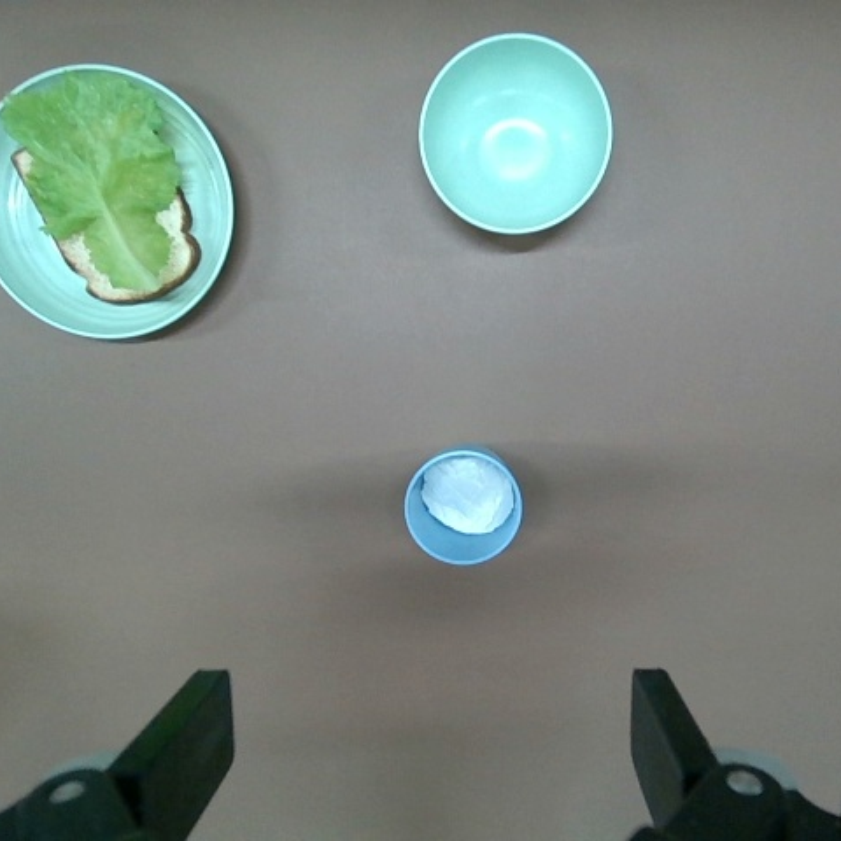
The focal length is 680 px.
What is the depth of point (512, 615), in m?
0.574
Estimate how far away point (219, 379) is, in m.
0.546
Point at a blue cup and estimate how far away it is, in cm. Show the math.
Pixel: (423, 524)
Endpoints: (437, 454), (488, 558)
Apparent size = √((488 - 437)² + (558 - 454)²) = 116 px
Actual size ≈ 8.9 cm
Depth = focal length × actual size / apparent size = 680 × 8.9 / 116 = 52.2 cm
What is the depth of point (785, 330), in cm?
54.0
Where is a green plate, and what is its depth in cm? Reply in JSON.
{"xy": [21, 254], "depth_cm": 52.0}
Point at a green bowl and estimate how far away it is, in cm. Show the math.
Pixel: (515, 114)
Endpoints: (419, 134), (612, 134)
Apparent size = 612 - 419 = 193 px
Actual size ≈ 13.6 cm
Depth = focal length × actual size / apparent size = 680 × 13.6 / 193 = 47.9 cm
